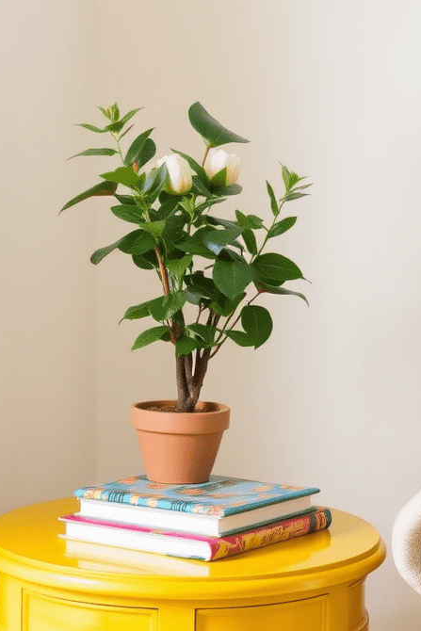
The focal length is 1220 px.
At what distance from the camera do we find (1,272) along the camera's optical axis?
1894 millimetres

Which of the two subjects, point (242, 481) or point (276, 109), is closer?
point (242, 481)

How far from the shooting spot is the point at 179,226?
158 cm

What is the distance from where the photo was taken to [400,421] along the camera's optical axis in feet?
6.68

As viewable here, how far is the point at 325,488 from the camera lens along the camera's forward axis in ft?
6.84

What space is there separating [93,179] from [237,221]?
0.56m

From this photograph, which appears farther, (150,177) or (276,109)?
(276,109)

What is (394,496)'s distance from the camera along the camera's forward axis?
2042 millimetres

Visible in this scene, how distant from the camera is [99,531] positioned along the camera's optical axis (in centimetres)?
152

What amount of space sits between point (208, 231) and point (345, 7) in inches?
26.3

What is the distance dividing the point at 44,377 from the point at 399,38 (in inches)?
32.0

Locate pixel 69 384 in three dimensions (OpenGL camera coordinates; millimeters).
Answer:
(-243, -119, -2120)

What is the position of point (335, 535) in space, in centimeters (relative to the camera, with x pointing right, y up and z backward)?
(16, -29, -159)

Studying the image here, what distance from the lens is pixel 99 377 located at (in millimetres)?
2217

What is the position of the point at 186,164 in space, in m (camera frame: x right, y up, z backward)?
(-0.03, 0.20, -1.58)

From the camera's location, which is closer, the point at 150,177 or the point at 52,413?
the point at 150,177

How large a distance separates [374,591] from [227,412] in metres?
0.59

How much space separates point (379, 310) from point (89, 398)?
1.80 feet

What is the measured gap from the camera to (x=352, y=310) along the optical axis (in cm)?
205

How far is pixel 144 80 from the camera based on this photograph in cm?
217

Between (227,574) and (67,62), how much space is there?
1.05 m
